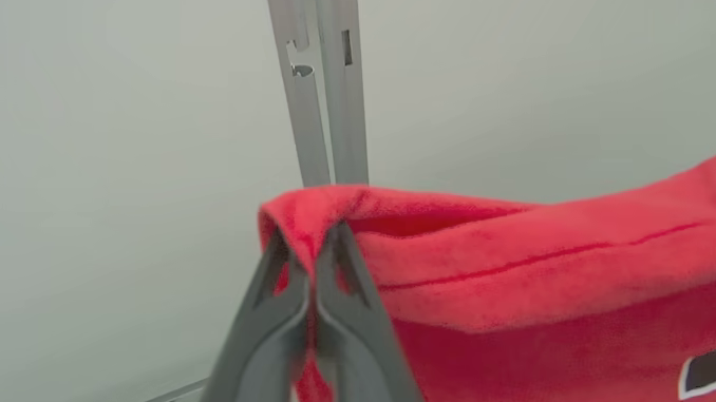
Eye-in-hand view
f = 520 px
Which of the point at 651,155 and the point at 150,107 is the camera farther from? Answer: the point at 651,155
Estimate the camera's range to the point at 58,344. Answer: 22.0 in
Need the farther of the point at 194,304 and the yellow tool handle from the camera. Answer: I can't spot any yellow tool handle.
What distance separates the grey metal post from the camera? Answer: 19.1 in
